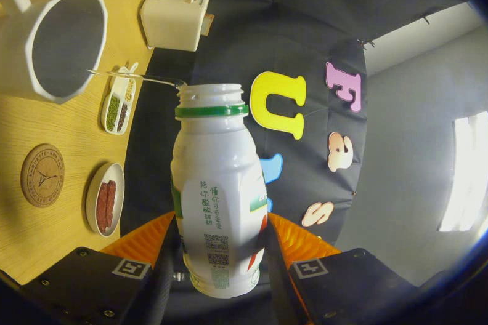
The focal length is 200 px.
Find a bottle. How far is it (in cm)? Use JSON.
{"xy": [220, 196], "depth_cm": 8.6}
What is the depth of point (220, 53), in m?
0.817
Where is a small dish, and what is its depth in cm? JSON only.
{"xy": [110, 172], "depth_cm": 43.5}
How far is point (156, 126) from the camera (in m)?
0.749
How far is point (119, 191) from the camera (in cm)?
48.7
